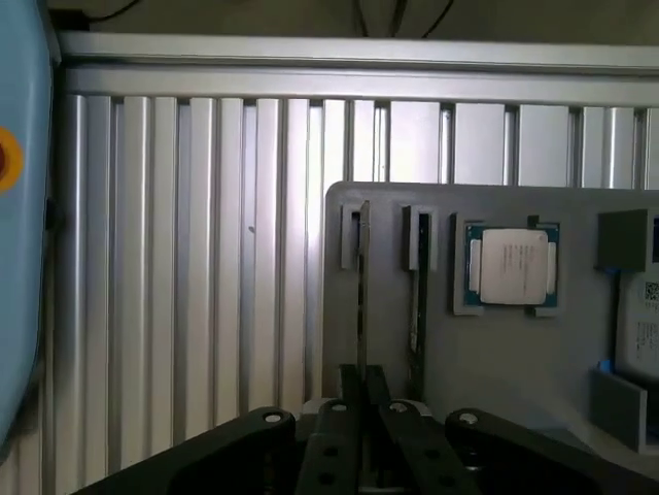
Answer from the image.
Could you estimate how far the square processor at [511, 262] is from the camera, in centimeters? The square processor at [511, 262] sits about 22.3 cm away.
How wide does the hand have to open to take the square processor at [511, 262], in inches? 2.0 in wide.
